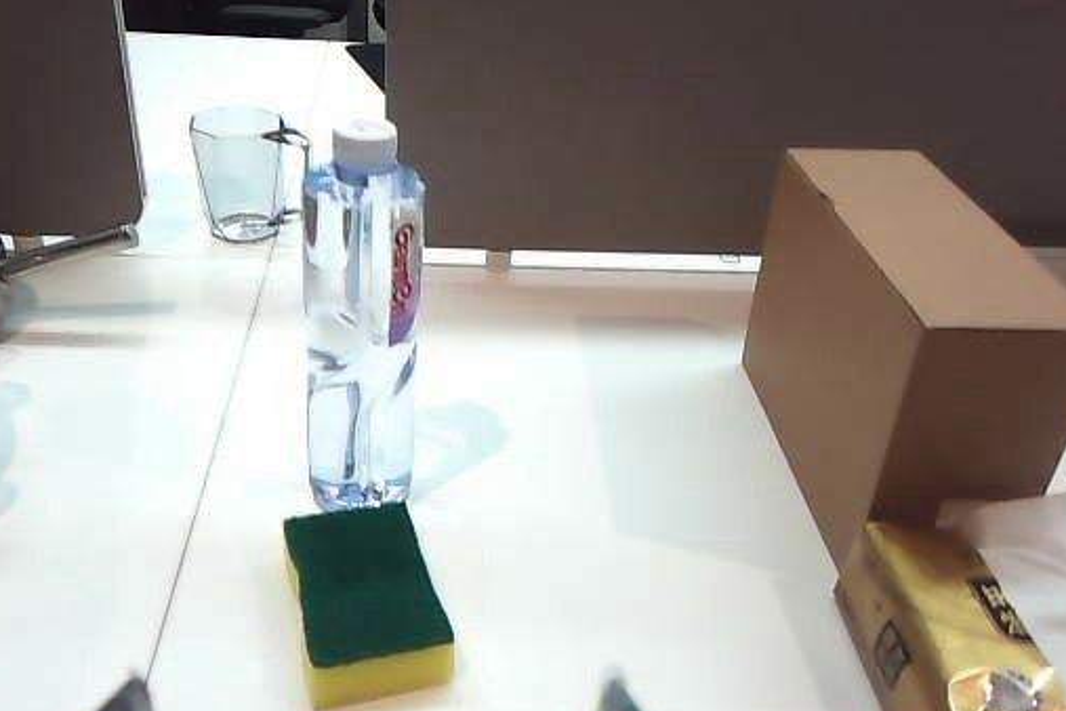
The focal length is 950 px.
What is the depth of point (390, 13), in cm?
71.8
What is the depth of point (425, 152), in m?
0.778
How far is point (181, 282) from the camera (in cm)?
80.0
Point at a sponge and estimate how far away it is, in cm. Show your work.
Position in the image: (369, 604)
Endpoints: (357, 510), (387, 697)
Span in pixels = √((387 − 357)² + (697 − 510)²) = 189 px
Real span ≈ 10.2 cm
Depth = focal length × real span ÷ span in pixels = 950 × 10.2 ÷ 189 = 51.3 cm
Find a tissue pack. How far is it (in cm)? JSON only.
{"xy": [982, 688], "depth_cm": 41.0}
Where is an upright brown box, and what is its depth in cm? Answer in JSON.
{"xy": [911, 343], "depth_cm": 46.0}
